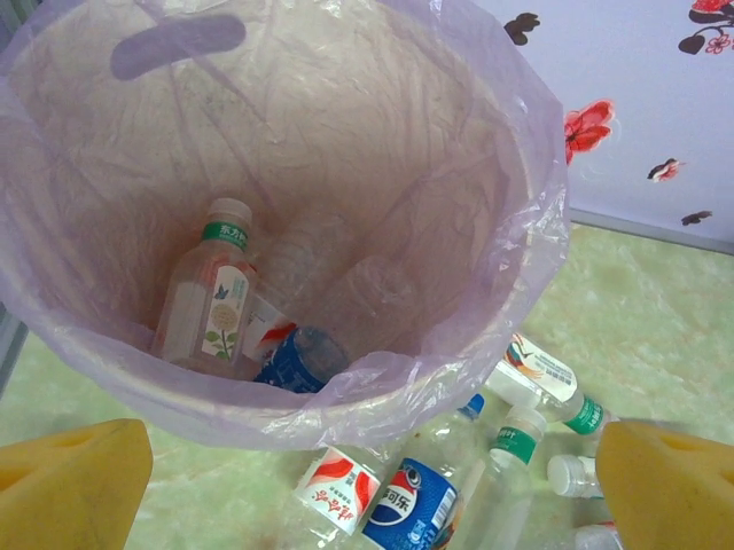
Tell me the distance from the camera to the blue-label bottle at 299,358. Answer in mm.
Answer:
363
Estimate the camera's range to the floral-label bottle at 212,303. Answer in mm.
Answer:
354
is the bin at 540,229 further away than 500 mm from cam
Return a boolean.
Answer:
False
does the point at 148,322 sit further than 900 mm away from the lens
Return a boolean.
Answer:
False
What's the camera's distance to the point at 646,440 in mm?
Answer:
77
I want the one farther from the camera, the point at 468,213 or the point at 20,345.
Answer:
point at 20,345
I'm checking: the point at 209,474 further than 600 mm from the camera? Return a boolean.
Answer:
False
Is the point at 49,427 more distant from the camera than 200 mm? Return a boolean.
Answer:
True
